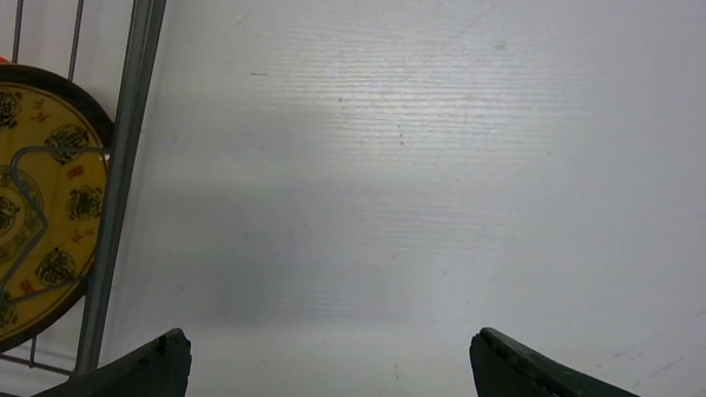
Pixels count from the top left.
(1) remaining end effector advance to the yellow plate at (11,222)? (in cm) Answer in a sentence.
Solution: For the fingertips to be even with the yellow plate at (11,222), the arm must advance 9.4 cm.
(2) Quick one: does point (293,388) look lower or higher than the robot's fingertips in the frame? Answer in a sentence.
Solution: Point (293,388) is lower in the frame.
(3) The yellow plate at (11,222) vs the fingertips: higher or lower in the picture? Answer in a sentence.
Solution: In the picture, the yellow plate at (11,222) appears higher than the fingertips.
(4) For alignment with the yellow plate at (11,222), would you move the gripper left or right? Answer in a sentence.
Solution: With respect to the fingers, the yellow plate at (11,222) is located on the left.
